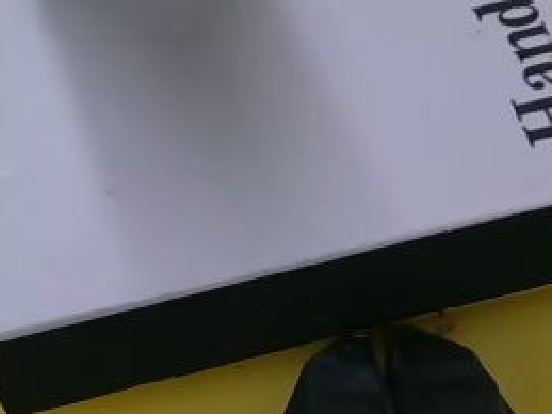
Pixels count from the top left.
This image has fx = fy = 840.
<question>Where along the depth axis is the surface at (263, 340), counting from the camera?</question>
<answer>Its depth is about 9.7 centimeters.</answer>
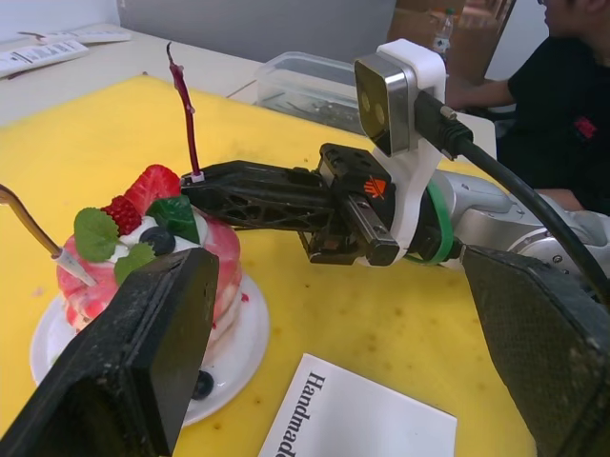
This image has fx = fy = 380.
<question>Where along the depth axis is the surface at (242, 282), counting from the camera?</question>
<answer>Its depth is about 23.4 centimeters.</answer>
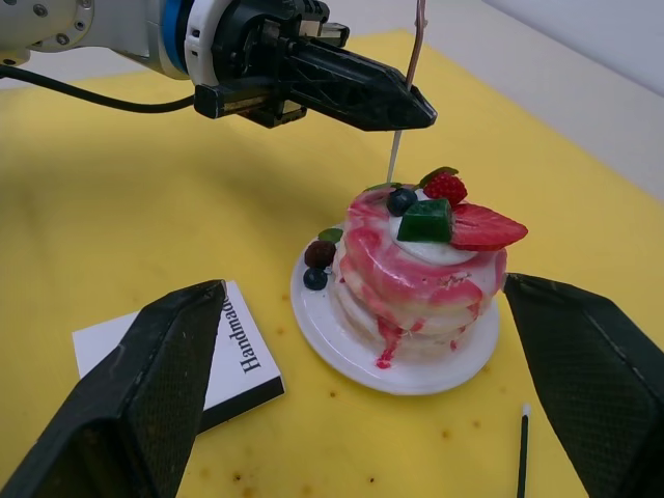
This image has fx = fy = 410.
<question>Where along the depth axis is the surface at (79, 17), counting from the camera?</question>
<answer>Its depth is about 21.2 centimeters.</answer>
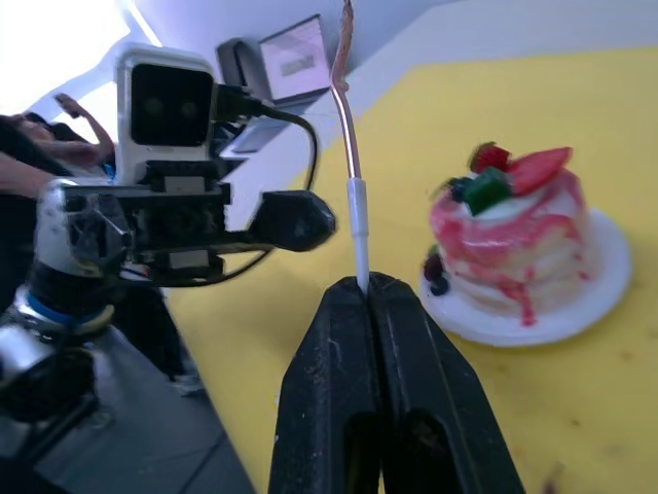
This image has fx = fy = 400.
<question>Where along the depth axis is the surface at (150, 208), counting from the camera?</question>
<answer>Its depth is about 20.1 centimeters.</answer>
